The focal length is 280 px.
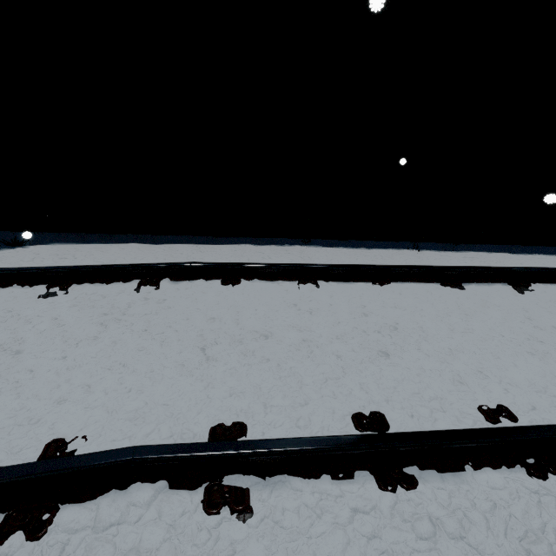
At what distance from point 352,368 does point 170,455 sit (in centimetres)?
133

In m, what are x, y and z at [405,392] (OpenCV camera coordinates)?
(0.87, 0.78, 1.91)

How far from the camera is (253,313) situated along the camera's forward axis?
2656 mm

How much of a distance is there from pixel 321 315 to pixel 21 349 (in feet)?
7.94

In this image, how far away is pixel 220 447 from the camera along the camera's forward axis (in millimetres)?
1325

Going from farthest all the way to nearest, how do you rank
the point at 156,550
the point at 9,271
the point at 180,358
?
the point at 9,271
the point at 180,358
the point at 156,550

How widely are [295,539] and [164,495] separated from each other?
24.4 inches

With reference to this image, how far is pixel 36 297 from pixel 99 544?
237 centimetres

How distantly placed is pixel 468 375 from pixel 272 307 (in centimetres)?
169

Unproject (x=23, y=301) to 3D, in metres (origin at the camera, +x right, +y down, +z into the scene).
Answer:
(-2.37, 0.22, 2.58)

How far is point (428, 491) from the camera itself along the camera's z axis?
1.37m

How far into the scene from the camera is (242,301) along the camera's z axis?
2.82 metres

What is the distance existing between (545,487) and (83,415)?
251 centimetres

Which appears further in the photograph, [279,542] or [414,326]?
[414,326]

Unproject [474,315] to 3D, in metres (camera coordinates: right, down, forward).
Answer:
(2.02, 0.39, 2.85)

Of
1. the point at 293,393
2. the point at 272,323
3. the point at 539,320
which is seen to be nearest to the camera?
the point at 293,393

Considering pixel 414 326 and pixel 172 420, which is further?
pixel 414 326

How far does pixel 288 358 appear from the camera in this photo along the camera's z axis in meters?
2.16

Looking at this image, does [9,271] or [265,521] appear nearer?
[265,521]

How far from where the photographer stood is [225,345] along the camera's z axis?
220cm

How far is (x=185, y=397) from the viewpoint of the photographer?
1757 mm

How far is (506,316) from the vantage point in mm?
2867

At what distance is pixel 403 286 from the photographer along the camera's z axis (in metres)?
3.29
